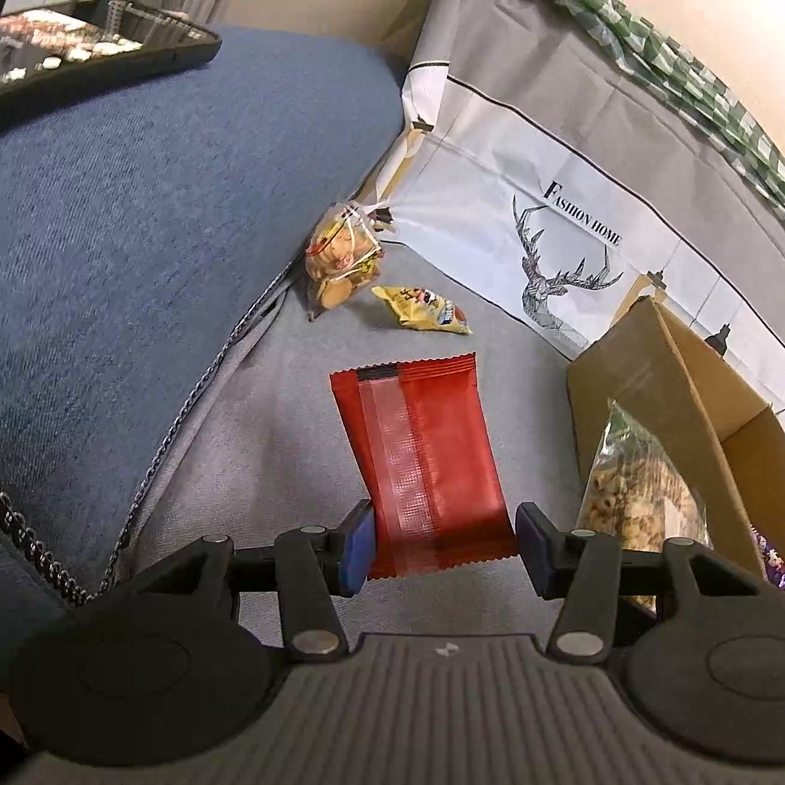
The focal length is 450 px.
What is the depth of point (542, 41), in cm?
44.9
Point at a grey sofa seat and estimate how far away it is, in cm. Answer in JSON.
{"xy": [233, 435], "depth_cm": 21.8}
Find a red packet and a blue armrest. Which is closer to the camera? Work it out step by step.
Red packet: at (427, 465), depth ≈ 15.2 cm
Blue armrest: at (131, 200), depth ≈ 9.2 cm
Comparison: 9.2 < 15.2
Closer: blue armrest
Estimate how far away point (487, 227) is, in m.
0.563
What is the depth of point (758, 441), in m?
0.498
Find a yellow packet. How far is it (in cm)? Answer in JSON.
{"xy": [424, 311], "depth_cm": 36.5}
